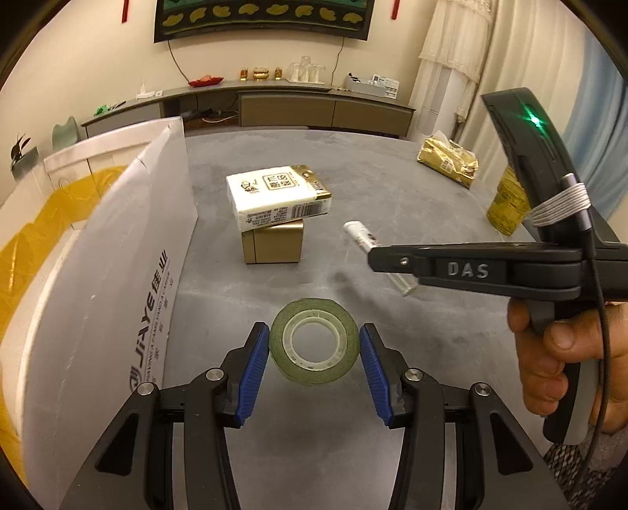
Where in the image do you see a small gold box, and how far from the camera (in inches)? [272, 244], 8 inches
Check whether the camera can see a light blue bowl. no
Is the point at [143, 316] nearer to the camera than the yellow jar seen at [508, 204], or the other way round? The point at [143, 316] is closest.
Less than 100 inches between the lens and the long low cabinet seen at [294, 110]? yes
